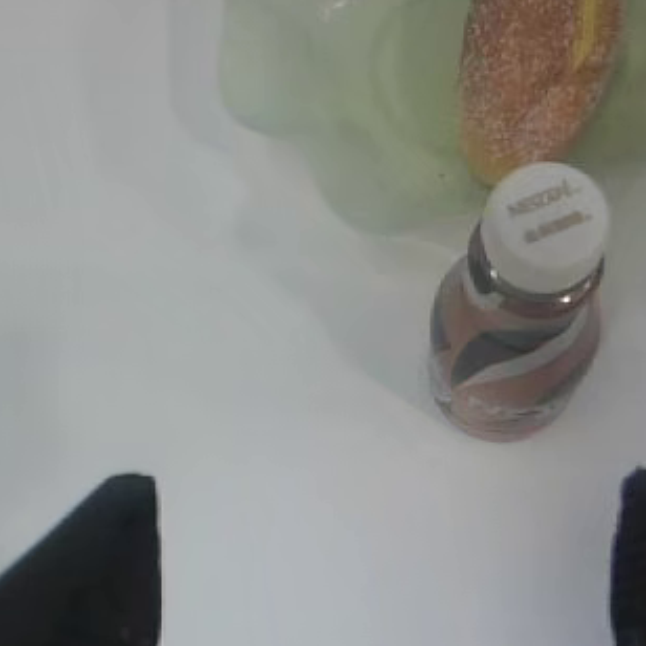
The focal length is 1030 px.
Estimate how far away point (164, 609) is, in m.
0.387
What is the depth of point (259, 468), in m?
0.404
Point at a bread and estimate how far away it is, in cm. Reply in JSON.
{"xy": [546, 9], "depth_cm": 39.7}
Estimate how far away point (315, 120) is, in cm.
43.1
